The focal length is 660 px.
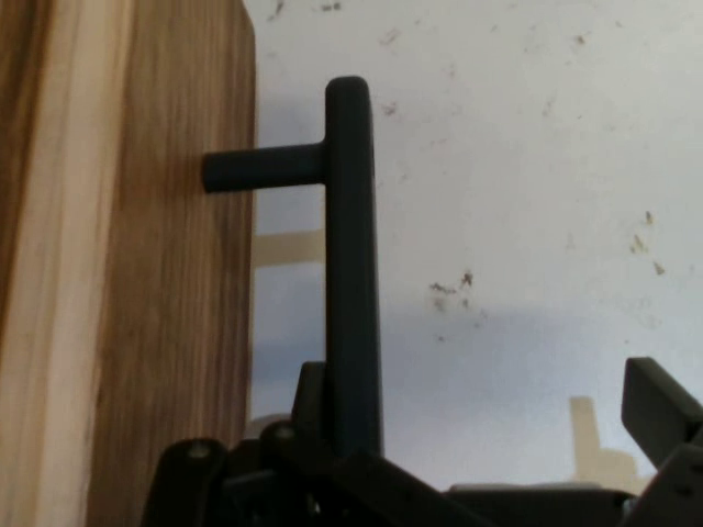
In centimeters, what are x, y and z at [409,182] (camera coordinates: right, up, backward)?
(2.4, 3.4, -27.8)

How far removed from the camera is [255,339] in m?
0.268

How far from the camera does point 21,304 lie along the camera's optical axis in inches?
5.89

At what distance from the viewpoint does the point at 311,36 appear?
0.313 m

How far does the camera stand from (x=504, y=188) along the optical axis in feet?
0.882

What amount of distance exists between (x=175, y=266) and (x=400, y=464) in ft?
0.367

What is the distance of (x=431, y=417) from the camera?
245 mm

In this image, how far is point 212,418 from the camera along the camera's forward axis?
214 mm

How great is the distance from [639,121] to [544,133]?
0.120 ft

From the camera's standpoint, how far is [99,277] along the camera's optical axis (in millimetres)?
153

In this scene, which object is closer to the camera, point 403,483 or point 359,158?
point 403,483

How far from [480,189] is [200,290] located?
124 millimetres

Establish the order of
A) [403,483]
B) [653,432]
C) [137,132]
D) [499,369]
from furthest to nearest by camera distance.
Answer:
[499,369], [137,132], [653,432], [403,483]

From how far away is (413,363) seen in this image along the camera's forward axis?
0.828 ft

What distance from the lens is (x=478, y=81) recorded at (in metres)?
0.288

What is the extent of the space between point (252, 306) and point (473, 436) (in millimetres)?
101

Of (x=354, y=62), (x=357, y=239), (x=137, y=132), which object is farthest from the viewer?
(x=354, y=62)

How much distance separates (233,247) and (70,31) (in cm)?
9.7

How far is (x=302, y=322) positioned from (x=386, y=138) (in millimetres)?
87

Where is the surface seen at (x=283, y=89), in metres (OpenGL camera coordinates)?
(-0.031, 0.080, -0.306)

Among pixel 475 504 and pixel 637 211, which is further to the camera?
pixel 637 211

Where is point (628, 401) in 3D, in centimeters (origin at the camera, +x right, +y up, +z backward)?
(6.8, -3.4, -16.5)

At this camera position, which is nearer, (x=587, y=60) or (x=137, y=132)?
(x=137, y=132)
